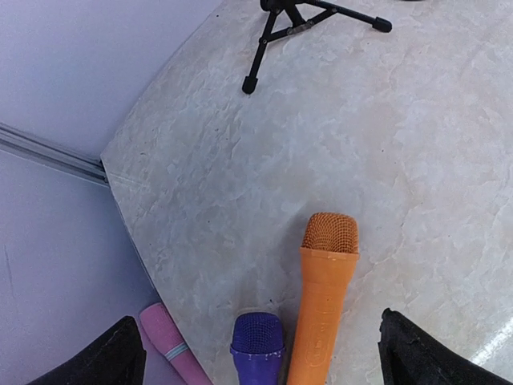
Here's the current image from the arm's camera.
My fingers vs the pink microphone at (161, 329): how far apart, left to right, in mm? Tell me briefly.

Roughly 115 millimeters to the left.

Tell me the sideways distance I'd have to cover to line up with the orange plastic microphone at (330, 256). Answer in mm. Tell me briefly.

52 millimeters to the right, approximately.

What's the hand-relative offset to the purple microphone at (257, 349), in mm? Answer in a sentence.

The purple microphone at (257, 349) is 1 millimeter to the left, 118 millimeters down and 68 millimeters forward.

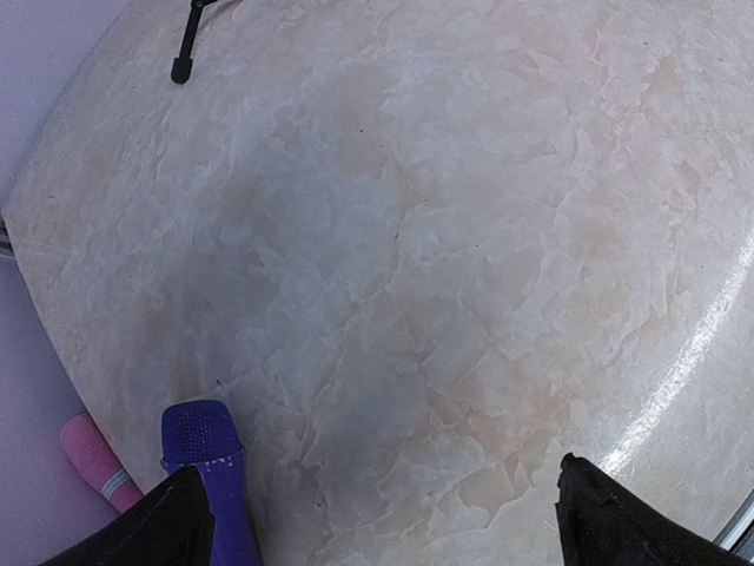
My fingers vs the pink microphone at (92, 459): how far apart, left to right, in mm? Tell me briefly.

Roughly 224 millimeters to the left.

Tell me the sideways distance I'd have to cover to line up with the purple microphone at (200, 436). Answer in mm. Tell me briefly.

95 millimeters to the left, approximately.

